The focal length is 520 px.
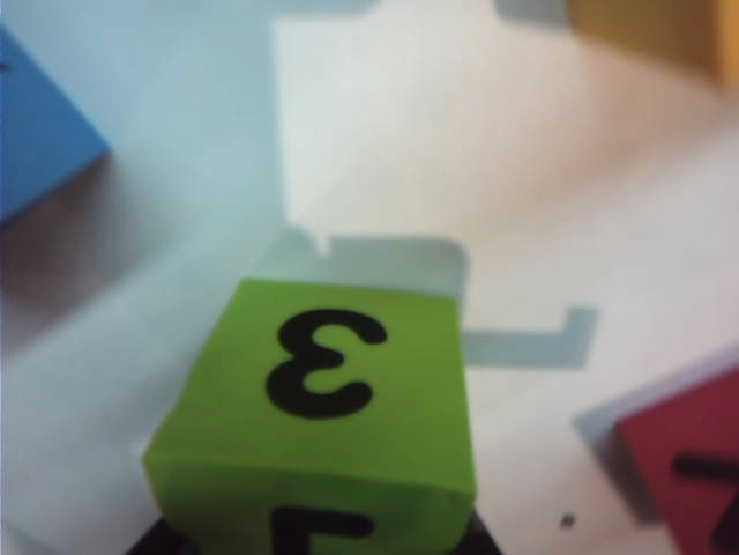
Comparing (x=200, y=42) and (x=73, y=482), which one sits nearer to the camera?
(x=200, y=42)

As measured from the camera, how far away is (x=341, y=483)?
0.231 feet

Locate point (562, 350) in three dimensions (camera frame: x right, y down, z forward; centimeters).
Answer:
(4.5, 1.8, 13.0)

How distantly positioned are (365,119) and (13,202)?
0.204 ft

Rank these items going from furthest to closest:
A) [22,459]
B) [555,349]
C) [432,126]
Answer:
1. [22,459]
2. [555,349]
3. [432,126]

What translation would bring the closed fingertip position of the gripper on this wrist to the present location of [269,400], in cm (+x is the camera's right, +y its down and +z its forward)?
(-0.8, -1.9, -1.3)

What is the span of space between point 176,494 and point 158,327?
6.4 centimetres

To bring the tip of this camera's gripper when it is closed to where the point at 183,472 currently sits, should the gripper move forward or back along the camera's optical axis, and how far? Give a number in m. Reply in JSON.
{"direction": "back", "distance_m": 0.024}

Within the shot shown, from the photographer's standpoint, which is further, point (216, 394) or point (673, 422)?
point (673, 422)

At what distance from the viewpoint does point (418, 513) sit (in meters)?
0.07

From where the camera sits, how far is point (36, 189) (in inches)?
3.55

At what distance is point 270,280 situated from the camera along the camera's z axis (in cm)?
12.1

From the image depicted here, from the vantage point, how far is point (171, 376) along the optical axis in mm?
136

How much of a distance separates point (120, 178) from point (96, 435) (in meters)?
0.08

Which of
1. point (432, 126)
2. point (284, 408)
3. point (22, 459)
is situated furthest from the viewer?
point (22, 459)

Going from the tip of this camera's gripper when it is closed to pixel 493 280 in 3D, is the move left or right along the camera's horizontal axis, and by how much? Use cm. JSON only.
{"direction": "right", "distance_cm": 3.6}

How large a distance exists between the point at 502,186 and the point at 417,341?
3.7cm

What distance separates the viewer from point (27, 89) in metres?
0.10

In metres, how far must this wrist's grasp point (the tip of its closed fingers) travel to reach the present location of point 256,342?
0.03

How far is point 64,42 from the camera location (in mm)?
97

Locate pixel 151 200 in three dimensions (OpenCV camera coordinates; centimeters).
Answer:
(-4.9, -1.7, 11.3)

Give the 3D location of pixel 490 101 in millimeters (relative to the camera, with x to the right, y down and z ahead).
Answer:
(21, -34, 102)

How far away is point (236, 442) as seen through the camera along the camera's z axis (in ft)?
0.24

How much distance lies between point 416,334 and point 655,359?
0.07 meters

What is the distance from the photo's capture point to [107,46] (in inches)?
3.85

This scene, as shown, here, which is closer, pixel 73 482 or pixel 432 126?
pixel 432 126

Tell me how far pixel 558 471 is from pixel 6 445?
0.16 meters
